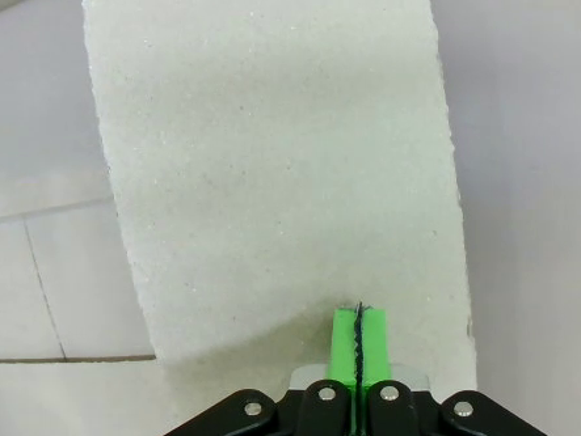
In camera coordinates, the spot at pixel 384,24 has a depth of 13.0 centimeters.
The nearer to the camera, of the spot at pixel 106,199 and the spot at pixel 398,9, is the spot at pixel 398,9.
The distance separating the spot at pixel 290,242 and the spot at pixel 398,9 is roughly 7.5 centimeters.
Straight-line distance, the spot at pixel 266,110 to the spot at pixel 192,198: 3.4 centimeters.
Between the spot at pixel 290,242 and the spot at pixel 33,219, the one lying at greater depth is the spot at pixel 33,219.
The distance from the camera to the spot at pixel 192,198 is 14.2 centimeters.
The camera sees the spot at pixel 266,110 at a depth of 13.9 centimeters.
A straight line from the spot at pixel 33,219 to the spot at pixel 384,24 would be 22.8 centimeters long.
